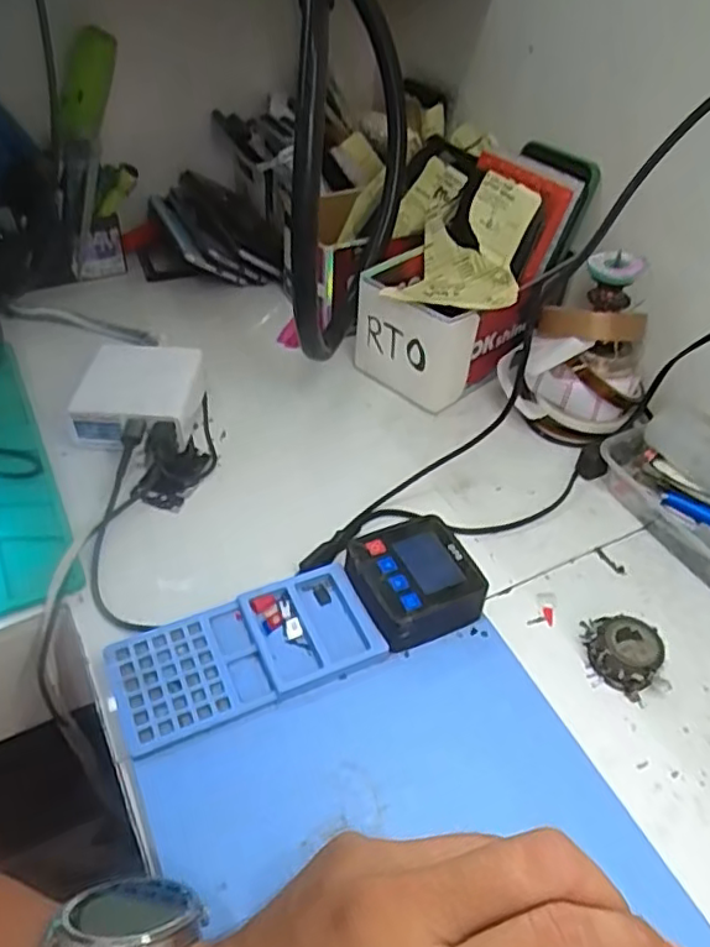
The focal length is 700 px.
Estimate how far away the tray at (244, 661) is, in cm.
40.9
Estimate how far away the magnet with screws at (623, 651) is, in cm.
42.3
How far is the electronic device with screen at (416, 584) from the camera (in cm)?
43.8
